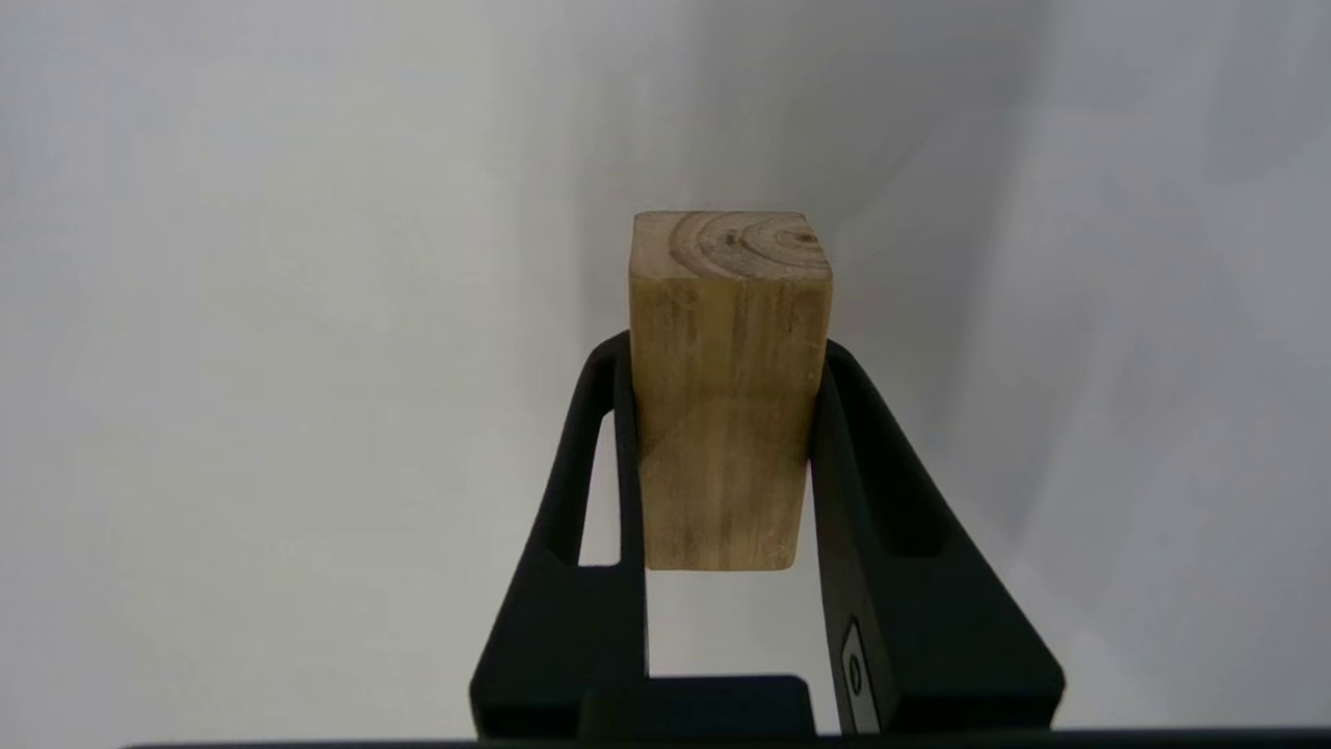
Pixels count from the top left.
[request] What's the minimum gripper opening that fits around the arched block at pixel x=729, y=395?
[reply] That'd be about 1.1 inches.
